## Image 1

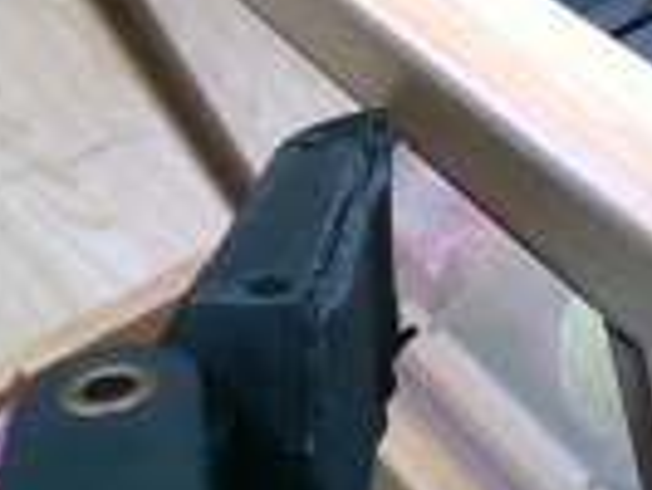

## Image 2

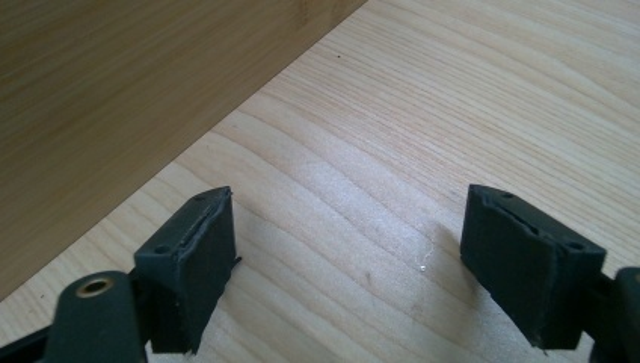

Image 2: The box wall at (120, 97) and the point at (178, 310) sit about 2.5 inches from each other.
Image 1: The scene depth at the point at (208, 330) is 3.0 inches.
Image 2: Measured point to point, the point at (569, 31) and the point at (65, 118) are 8.2 inches apart.
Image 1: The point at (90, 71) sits 22.1 inches from the camera.
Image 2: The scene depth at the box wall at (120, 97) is 3.6 inches.
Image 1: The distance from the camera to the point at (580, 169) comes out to 3.0 inches.
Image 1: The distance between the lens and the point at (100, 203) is 19.5 inches.
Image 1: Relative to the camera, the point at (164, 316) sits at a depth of 14.2 inches.
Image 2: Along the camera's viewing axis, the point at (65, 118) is 3.3 inches out.
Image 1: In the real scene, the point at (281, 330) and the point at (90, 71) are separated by 20.0 inches, point to point.
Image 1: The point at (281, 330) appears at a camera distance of 2.9 inches.
